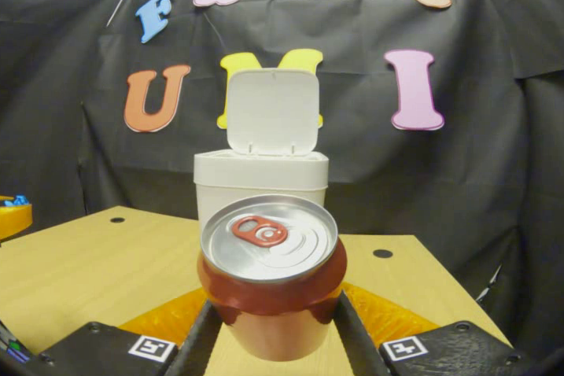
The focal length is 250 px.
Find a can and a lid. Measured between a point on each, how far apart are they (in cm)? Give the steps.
Can: pixel (272, 259), depth ≈ 9.3 cm
Lid: pixel (272, 112), depth ≈ 49.3 cm
Offset in the image plane ≈ 18.0 cm
Depth offset = 49.3 − 9.3 = 40.0 cm
Distance = √(offset in the image plane² + depth offset²) = √(18.0² + 40.0²) = 43.9 cm
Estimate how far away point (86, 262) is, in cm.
42.3
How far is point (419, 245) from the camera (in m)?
0.607
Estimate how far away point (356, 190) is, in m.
0.711
